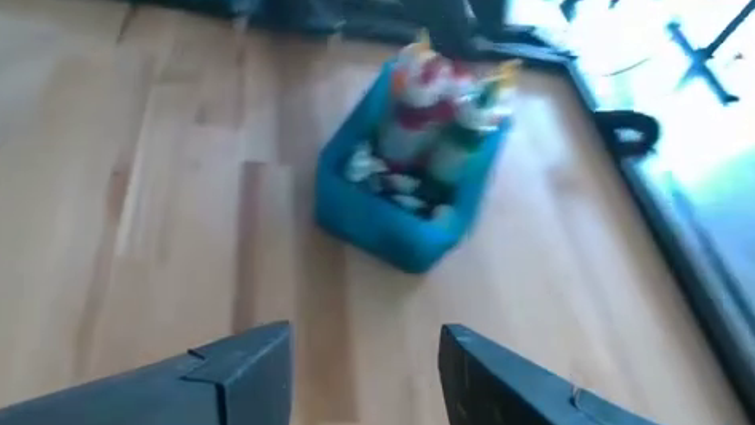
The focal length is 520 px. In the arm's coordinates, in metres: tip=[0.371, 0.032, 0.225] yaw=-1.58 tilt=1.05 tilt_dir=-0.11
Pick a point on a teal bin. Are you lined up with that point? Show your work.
Teal bin: at (379, 221)
Where the gripper would land if it went straight down: below the image
Error right in the image ≈ 0.062 m
Error up in the image ≈ 0.213 m
Image right, in the arm's axes = (cos(yaw), sin(yaw)) = (cos(-1.58), sin(-1.58)) = (-0.009, -1.000)
Image up, in the arm's axes = (-sin(yaw), cos(yaw)) = (1.000, -0.009)
Move = error right · image right + error up · image up = 0.062 · (-0.009, -1.000) + 0.213 · (1.000, -0.009) = (0.212, -0.064) m
Target = tip + move = (0.371, 0.032) + (0.212, -0.064) = (0.583, -0.032) m
Length of the move = √(0.212² + (-0.064)²) = 0.221 m
Lined up (within 0.02 m)? 0.221 ≥ 0.02, so no
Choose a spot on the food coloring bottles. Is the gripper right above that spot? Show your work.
Food coloring bottles: at (431, 107)
Where the gripper would land if it went straight down: below the image
Error right in the image ≈ 0.104 m
Error up in the image ≈ 0.312 m
Image right, in the arm's axes = (cos(yaw), sin(yaw)) = (cos(-1.58), sin(-1.58)) = (-0.009, -1.000)
Image up, in the arm's axes = (-sin(yaw), cos(yaw)) = (1.000, -0.009)
Move = error right · image right + error up · image up = 0.104 · (-0.009, -1.000) + 0.312 · (1.000, -0.009) = (0.311, -0.107) m
Target = tip + move = (0.371, 0.032) + (0.311, -0.107) = (0.682, -0.075) m
Length of the move = √(0.311² + (-0.107)²) = 0.329 m
Lined up (within 0.02 m)? 0.329 ≥ 0.02, so no
